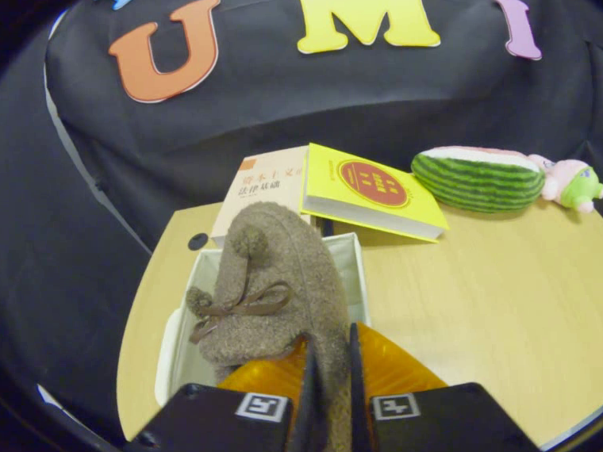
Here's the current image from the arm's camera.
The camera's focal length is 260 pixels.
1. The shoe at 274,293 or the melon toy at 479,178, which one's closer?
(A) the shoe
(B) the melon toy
A
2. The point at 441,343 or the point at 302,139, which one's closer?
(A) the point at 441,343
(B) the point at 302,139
A
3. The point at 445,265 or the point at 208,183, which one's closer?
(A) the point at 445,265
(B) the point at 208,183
A
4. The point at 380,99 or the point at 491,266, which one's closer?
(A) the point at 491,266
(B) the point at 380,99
A
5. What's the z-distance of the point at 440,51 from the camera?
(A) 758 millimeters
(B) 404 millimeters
B
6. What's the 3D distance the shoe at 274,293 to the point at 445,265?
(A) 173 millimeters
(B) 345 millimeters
B
